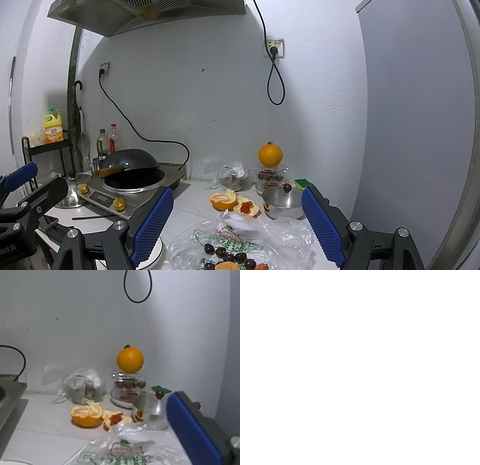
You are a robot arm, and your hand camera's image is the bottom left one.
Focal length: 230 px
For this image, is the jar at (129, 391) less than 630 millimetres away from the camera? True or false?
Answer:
false
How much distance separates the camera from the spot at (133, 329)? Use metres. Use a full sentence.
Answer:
The spot at (133, 329) appears at a camera distance of 0.909 metres.
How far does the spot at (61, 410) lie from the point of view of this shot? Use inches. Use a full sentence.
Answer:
The spot at (61, 410) appears at a camera distance of 29.3 inches.
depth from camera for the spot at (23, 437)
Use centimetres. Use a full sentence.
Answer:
Along the camera's viewing axis, the spot at (23, 437) is 55.4 centimetres out.
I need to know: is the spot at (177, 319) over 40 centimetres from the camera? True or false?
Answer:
true
